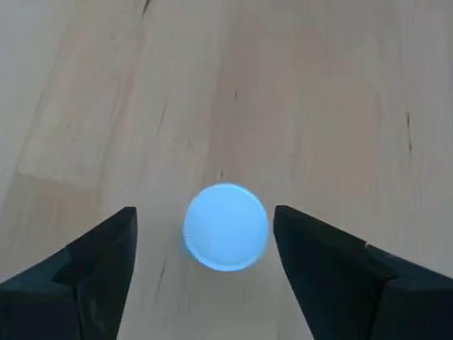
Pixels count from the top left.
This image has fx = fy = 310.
Q: is the white cap thinner than 1.2 cm across
Return JSON.
A: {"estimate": false}
Q: Looking at this photo, what's the depth of the white cap in centimeters? Return JSON.
A: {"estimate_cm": 9.4}
